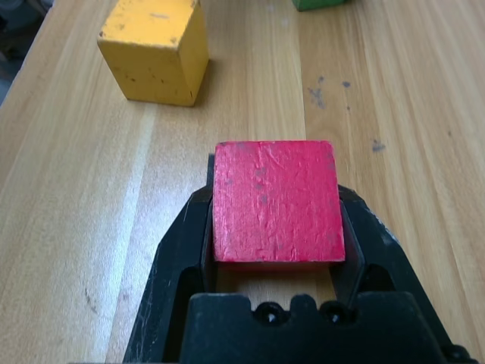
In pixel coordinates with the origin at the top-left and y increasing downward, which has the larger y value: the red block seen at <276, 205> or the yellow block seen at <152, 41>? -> the red block
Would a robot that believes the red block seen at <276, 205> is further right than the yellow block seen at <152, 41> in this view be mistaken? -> no
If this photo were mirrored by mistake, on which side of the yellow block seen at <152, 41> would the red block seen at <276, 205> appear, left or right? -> left
